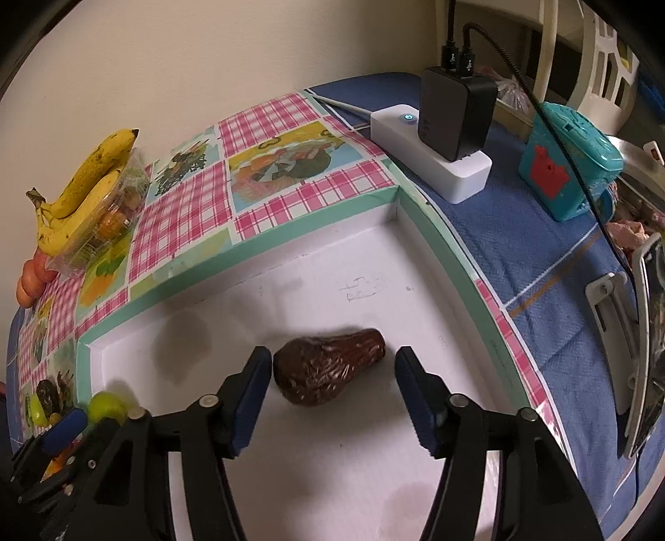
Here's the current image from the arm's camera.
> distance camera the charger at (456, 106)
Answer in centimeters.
Looks like 11.5 centimeters.
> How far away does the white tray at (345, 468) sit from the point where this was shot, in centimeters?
I'd say 10.7 centimeters.
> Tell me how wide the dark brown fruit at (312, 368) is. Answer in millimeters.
Approximately 27 millimeters.
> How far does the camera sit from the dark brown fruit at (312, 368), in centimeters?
The camera is 10.1 centimeters from the dark brown fruit at (312, 368).
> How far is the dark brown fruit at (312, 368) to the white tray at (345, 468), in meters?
It's about 0.062 meters.
